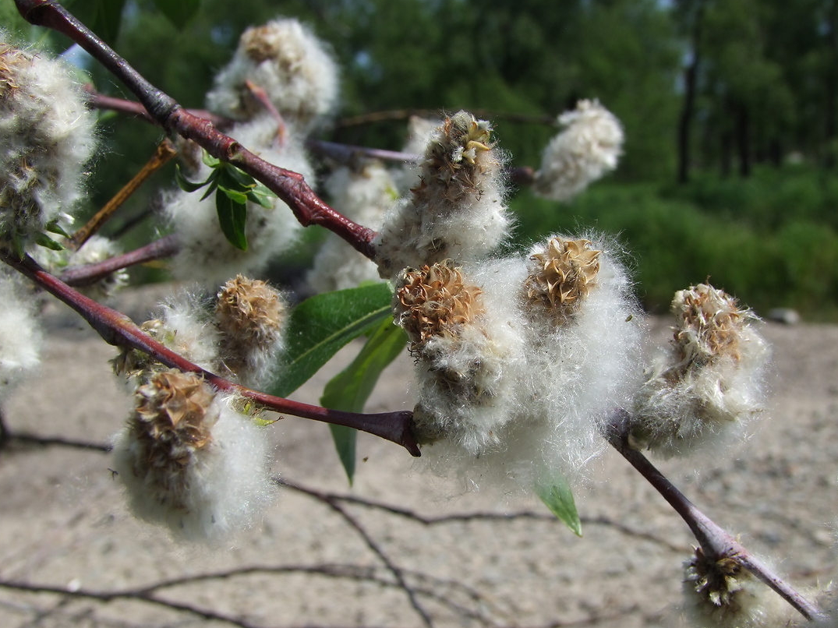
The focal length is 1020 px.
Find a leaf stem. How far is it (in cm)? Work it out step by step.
Pixel: (125, 192)
Opposite edges: (73, 247), (171, 144)
Size in the image = sqrt((171 - 73)^2 + (247 - 144)^2) = 142 px
Physical size: about 2.5 cm
Distance from the camera = focal length * physical size / size in the image = 1020 * 2.5 / 142 = 18.0 cm
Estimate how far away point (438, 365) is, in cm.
13.3
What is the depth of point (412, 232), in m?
0.14
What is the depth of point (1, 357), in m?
0.17
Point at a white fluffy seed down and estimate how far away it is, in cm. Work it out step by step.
Pixel: (521, 362)
Opposite edges: (455, 476), (588, 242)
Size in the image = sqrt((588 - 455)^2 + (476 - 242)^2) = 269 px
Physical size: about 3.8 cm
Distance from the camera = focal length * physical size / size in the image = 1020 * 3.8 / 269 = 14.4 cm
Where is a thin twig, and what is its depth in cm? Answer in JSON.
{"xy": [171, 359], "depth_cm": 13.6}
